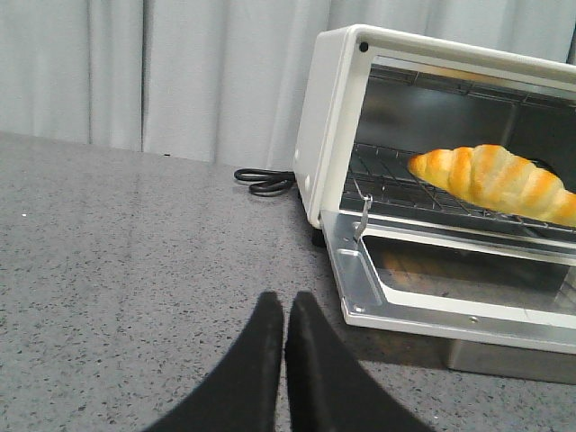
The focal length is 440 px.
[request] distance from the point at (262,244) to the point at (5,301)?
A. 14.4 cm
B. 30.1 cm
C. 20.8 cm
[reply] C. 20.8 cm
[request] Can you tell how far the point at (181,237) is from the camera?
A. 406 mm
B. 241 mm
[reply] A. 406 mm
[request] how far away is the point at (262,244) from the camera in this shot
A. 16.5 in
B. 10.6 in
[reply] A. 16.5 in
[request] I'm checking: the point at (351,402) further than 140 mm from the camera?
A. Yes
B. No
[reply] B. No
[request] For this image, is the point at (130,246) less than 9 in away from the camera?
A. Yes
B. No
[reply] B. No
